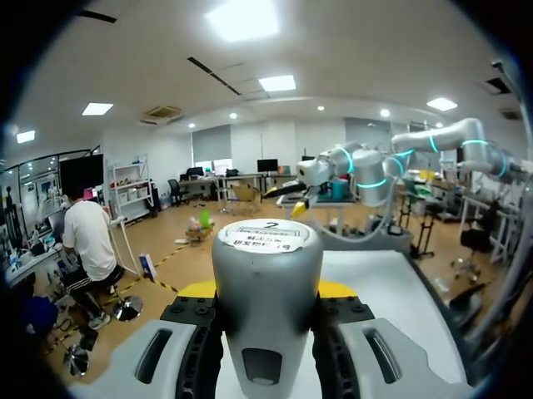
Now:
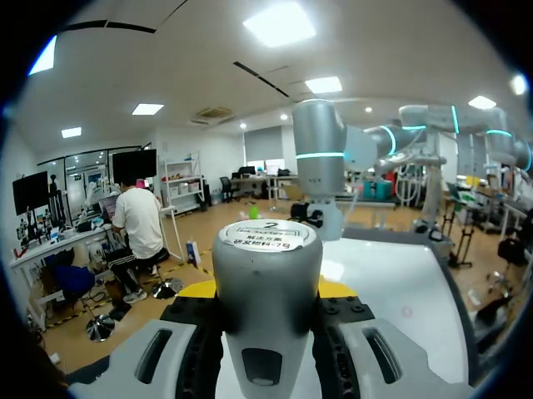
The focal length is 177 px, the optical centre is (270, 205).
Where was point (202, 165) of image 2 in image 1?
[150, 168]
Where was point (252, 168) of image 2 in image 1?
[200, 169]
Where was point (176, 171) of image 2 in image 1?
[124, 176]
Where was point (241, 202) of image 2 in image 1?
[191, 205]
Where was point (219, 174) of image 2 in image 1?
[167, 177]
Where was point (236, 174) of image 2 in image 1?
[184, 176]
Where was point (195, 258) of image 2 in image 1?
[150, 271]
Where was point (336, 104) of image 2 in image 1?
[288, 102]
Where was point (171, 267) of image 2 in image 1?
[128, 283]
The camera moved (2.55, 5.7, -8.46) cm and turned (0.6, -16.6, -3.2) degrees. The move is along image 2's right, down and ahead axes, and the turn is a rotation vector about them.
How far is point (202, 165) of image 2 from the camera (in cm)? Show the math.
Same point in image 1: (150, 168)
Lens distortion: too large to triangulate
Estimated depth ~ 505.4 cm
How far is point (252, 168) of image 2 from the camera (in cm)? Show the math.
Same point in image 1: (200, 169)
Lens distortion: too large to triangulate
Estimated depth ~ 575.1 cm
